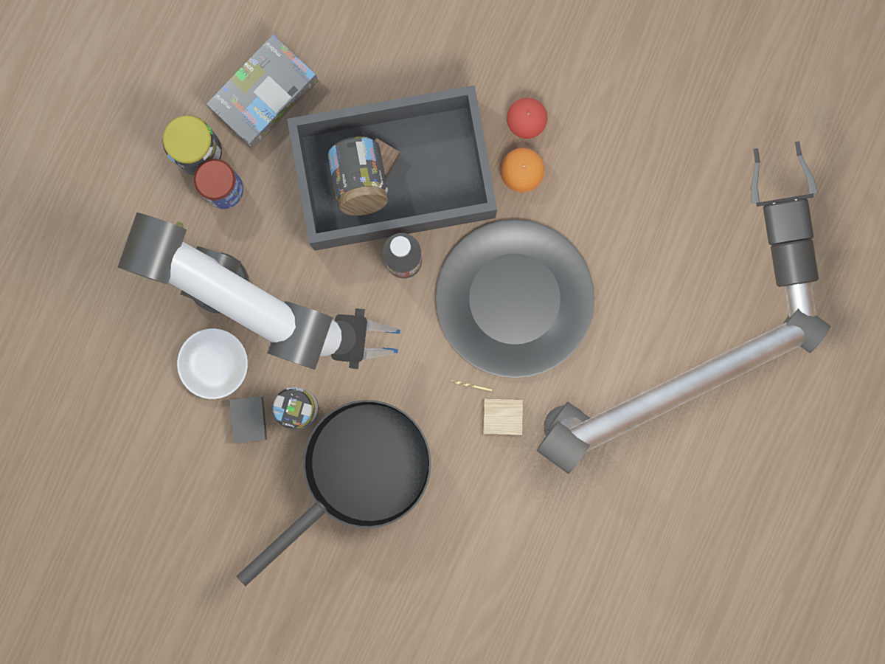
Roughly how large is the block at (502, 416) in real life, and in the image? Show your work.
Actual size: about 6.2 cm
Edges: (484, 416), (522, 417)
Size in pixels = sqrt((522 - 484)^2 + (417 - 416)^2) = 38 px
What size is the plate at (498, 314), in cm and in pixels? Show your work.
Actual size: about 25.5 cm
Edges: (459, 354), (570, 243)
Size in pixels = sqrt((570 - 459)^2 + (354 - 243)^2) = 157 px
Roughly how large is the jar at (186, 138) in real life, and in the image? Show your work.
Actual size: about 8.1 cm
Edges: (174, 119), (202, 162)
Size in pixels = sqrt((202 - 174)^2 + (162 - 119)^2) = 51 px
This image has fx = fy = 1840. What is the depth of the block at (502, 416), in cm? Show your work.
Distance = focal length * actual size / size in pixels = 1840 * 6.2 / 38 = 300.2 cm
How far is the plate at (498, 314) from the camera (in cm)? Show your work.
Distance = focal length * actual size / size in pixels = 1840 * 25.5 / 157 = 298.9 cm
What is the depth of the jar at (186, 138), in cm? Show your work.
Distance = focal length * actual size / size in pixels = 1840 * 8.1 / 51 = 292.2 cm
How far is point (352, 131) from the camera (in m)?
3.012
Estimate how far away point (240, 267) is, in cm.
296.8
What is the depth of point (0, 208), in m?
3.009
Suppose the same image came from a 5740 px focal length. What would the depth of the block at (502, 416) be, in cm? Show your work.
Distance = focal length * actual size / size in pixels = 5740 * 6.2 / 38 = 936.5 cm
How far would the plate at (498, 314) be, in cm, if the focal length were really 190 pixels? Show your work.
Distance = focal length * actual size / size in pixels = 190 * 25.5 / 157 = 30.9 cm
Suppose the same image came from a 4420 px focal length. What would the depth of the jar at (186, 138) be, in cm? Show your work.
Distance = focal length * actual size / size in pixels = 4420 * 8.1 / 51 = 702.0 cm
